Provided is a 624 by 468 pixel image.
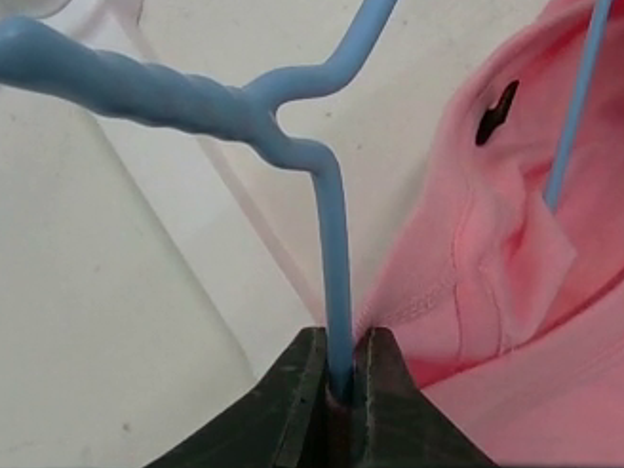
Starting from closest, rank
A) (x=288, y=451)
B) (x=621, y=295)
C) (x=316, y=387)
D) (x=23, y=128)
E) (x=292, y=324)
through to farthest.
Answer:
(x=288, y=451) < (x=316, y=387) < (x=621, y=295) < (x=292, y=324) < (x=23, y=128)

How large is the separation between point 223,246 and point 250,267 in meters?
0.013

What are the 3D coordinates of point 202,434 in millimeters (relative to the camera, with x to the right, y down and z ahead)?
(-13, 25, 92)

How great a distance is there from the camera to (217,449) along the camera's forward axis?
8.6 cm

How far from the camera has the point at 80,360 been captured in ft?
1.000

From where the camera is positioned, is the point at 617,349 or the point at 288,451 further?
the point at 617,349

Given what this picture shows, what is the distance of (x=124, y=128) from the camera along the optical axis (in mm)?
285

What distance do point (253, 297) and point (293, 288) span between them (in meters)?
0.015

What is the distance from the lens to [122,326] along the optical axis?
301mm

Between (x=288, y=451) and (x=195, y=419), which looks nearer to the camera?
(x=288, y=451)

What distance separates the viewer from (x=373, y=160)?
28.0 cm

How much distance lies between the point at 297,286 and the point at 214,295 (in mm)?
31

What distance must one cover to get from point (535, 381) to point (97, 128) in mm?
197

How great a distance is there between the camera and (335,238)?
0.446ft

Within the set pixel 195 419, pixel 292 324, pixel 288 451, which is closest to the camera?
pixel 288 451

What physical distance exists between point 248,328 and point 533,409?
104 millimetres

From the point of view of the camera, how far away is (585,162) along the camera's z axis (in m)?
0.233

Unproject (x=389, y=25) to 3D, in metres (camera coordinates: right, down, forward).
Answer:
(0.029, -0.078, 0.282)

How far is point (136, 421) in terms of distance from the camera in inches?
11.73

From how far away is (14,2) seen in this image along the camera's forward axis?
0.277 metres

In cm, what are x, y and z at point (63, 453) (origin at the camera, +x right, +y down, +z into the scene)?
(-10.0, 8.9, 30.4)

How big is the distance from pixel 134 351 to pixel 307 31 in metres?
0.142

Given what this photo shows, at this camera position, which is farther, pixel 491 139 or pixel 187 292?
pixel 187 292
